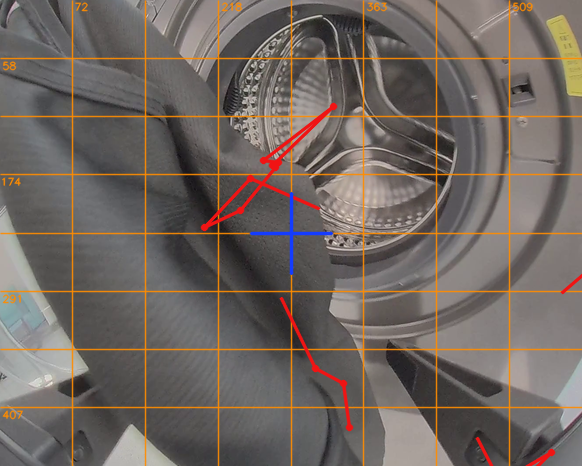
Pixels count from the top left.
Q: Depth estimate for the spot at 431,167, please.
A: Approx. 401mm.
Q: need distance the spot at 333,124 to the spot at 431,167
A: Approx. 213mm.
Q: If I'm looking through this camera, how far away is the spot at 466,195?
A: Approx. 150mm.
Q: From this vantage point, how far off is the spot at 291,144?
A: Approx. 532mm.
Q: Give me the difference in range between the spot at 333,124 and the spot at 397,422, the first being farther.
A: Approx. 126mm.
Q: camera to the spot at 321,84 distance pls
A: Approx. 422mm.
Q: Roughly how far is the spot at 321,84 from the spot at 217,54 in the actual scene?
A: Approx. 299mm.
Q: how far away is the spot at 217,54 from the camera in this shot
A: Approx. 189mm.
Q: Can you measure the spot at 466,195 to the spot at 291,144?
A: Approx. 446mm.
